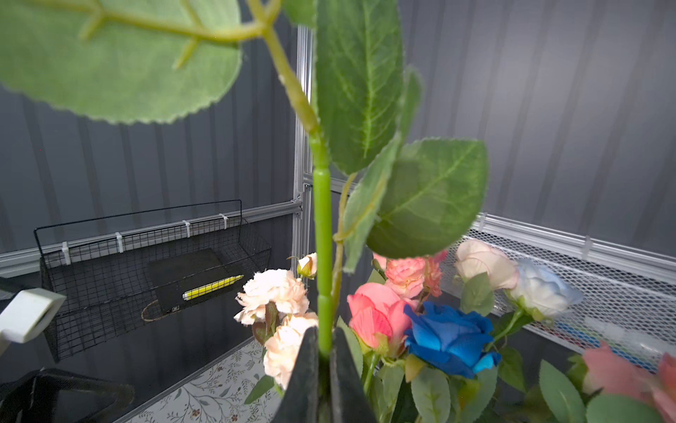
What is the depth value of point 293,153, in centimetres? 77.7cm
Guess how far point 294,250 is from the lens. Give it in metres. 0.876m
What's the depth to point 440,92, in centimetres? 49.9cm
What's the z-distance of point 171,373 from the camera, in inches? 25.1in
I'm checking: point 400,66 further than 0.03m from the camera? yep
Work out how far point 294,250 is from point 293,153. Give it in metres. 0.330m
